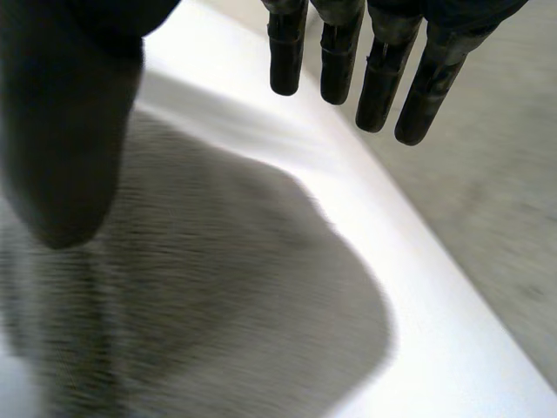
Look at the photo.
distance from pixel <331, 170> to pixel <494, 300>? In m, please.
roughly 0.371 m
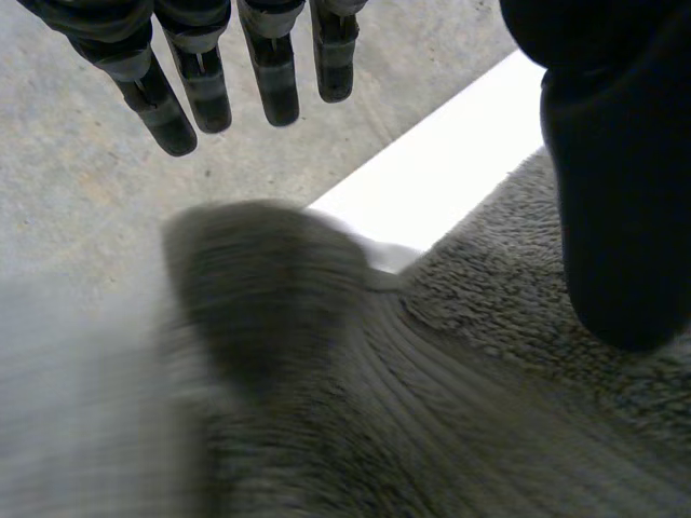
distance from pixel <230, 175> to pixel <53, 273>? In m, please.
roughly 0.215 m
